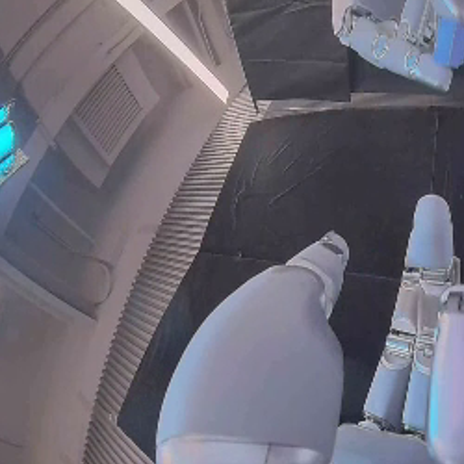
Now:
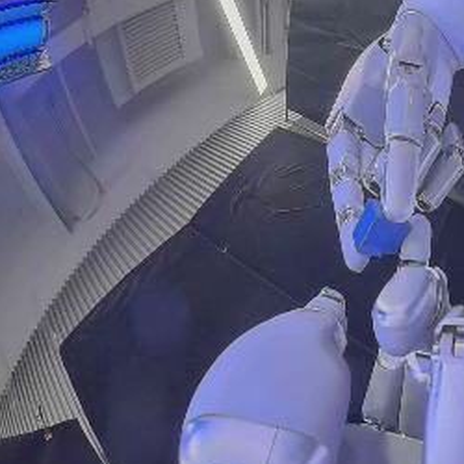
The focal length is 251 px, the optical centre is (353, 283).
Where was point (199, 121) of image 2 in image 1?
[178, 158]
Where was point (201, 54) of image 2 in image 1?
[158, 98]
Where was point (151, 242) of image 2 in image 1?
[170, 285]
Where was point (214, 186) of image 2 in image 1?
[211, 206]
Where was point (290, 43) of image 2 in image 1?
[237, 39]
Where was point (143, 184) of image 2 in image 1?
[146, 241]
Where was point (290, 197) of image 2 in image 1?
[285, 177]
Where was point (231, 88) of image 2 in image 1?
[196, 113]
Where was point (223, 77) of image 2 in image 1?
[185, 107]
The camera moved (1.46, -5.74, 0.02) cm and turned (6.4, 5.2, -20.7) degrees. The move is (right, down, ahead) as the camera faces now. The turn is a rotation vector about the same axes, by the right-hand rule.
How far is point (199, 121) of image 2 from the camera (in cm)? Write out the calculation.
In image 1: (178, 158)
Lens distortion: too large to triangulate
Depth by eye ≈ 149.9 cm
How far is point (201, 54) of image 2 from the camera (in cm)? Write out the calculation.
In image 1: (158, 98)
Lens distortion: too large to triangulate
Depth by eye ≈ 165.3 cm
